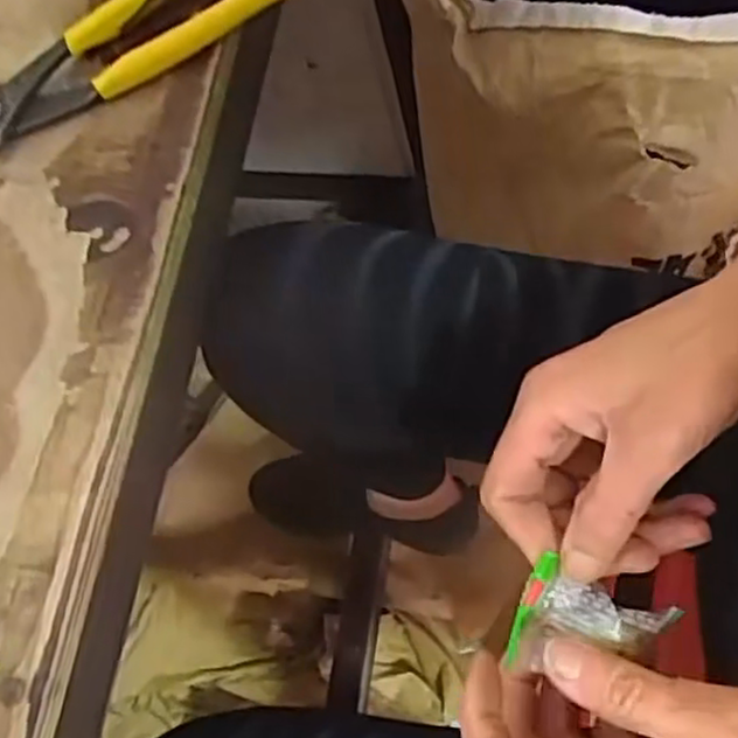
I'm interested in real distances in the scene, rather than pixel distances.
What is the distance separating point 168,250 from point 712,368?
230 mm

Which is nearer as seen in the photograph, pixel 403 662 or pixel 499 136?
pixel 499 136

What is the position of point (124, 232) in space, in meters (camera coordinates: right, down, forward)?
(-0.103, -0.057, 0.371)

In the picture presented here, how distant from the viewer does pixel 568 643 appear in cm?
27.1

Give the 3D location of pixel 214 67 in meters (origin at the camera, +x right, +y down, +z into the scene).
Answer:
(-0.070, -0.139, 0.400)

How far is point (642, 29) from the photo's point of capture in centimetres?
51.0

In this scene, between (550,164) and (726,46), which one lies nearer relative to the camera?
(726,46)

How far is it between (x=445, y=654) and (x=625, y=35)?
655 mm

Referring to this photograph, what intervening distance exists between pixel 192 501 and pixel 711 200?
62.9 centimetres

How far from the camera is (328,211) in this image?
1.050 metres

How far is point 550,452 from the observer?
0.952 feet

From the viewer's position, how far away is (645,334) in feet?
0.920

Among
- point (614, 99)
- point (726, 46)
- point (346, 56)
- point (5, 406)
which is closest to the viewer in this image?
point (5, 406)

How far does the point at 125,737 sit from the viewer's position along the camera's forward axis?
3.261 ft

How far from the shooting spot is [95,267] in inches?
14.42

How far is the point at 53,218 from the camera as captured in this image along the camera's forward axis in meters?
0.381

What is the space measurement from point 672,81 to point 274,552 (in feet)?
2.015

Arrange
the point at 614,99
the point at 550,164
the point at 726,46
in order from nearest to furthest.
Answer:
the point at 726,46 < the point at 614,99 < the point at 550,164

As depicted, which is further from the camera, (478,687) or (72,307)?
(72,307)

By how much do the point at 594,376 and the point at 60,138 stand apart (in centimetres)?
26.6

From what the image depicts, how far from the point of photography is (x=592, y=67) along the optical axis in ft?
1.764

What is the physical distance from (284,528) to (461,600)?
214 millimetres

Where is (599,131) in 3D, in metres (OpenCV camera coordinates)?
(0.160, -0.164, 0.574)
